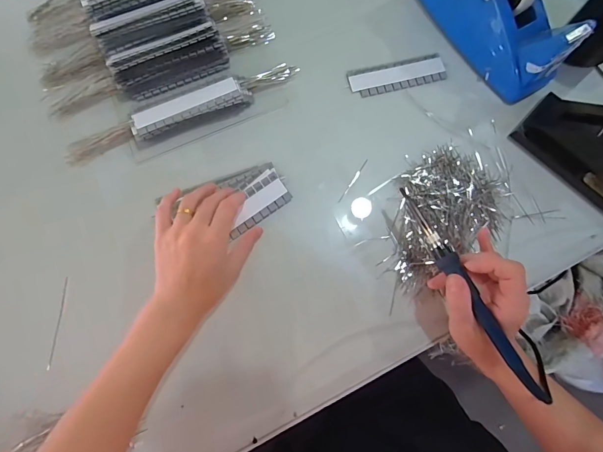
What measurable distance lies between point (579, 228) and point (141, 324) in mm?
485

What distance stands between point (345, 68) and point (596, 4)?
28.9 centimetres

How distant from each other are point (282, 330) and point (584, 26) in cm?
45.1

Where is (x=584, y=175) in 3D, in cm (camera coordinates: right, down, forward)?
(33.4, -6.2, 43.4)

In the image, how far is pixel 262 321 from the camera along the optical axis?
414 millimetres

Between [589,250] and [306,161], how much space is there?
348 millimetres

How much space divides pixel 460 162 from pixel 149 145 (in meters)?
0.380

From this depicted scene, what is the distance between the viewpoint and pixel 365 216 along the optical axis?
0.435m

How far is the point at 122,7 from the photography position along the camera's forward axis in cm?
43.5

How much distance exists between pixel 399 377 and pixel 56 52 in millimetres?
597

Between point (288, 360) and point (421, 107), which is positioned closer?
point (288, 360)

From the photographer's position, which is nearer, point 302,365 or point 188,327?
point 188,327

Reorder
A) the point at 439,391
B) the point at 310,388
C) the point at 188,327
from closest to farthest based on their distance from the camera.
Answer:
the point at 188,327, the point at 310,388, the point at 439,391

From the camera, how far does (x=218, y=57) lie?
44.3 cm

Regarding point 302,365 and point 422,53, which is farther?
point 422,53

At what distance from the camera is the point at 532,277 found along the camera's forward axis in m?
0.453

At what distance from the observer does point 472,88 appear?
46.8 centimetres

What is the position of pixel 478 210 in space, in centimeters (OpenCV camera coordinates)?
(20.7, -2.0, 43.5)

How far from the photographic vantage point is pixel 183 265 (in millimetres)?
352

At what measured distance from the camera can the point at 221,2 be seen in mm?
459

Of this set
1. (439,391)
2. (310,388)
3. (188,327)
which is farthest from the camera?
(439,391)

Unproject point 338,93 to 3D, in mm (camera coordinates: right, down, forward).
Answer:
(48, -171, 458)

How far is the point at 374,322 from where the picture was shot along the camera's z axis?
41.6cm
